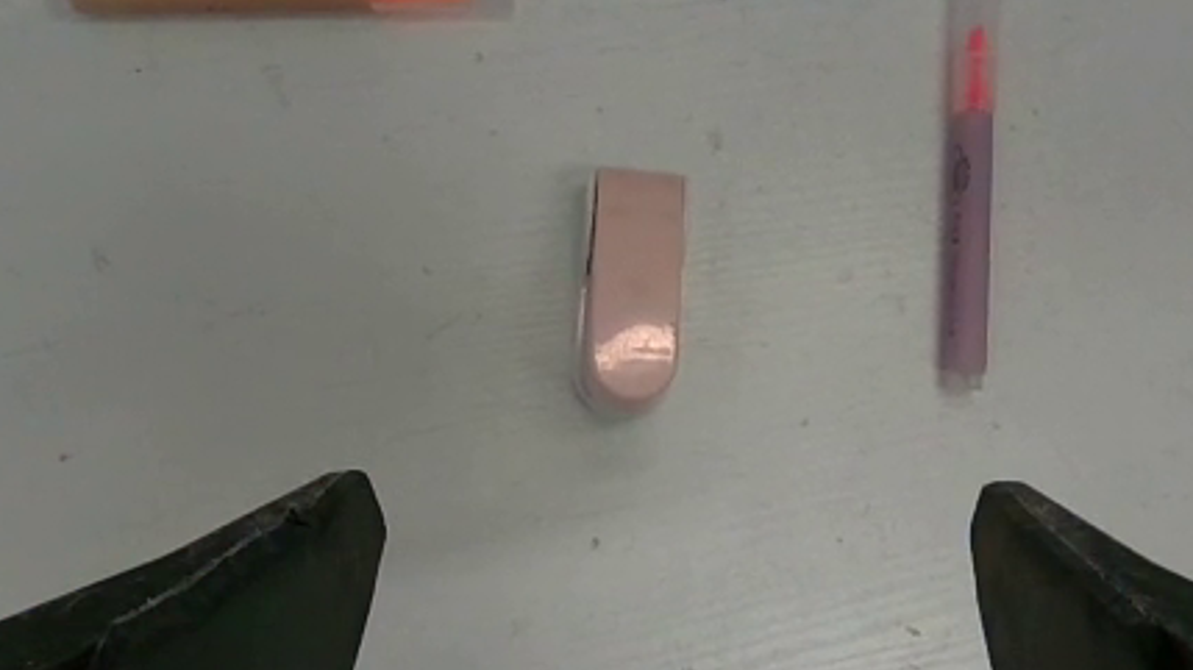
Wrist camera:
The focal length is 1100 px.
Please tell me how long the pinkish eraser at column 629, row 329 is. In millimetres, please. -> approx. 62 mm
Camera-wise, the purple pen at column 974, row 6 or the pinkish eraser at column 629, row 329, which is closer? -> the pinkish eraser
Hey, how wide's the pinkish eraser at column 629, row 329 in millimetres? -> approx. 23 mm
